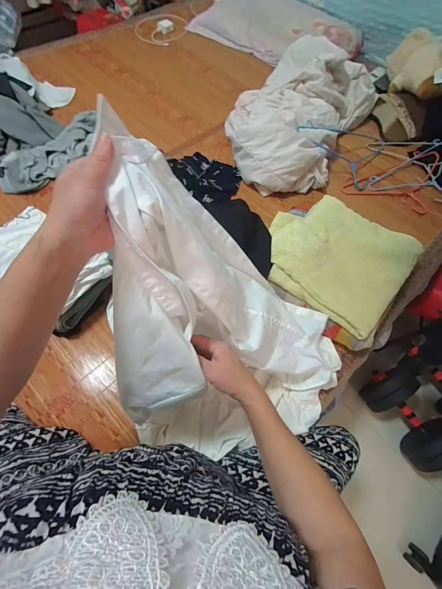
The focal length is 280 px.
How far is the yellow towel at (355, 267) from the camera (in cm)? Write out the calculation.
Opposite edges: (274, 217), (396, 295)
Physical size ≈ 38.0 cm
Apparent size = √((396 - 274)² + (295 - 217)²) = 145 px
Distance = focal length × physical size / apparent size = 280 × 38.0 / 145 = 73.4 cm
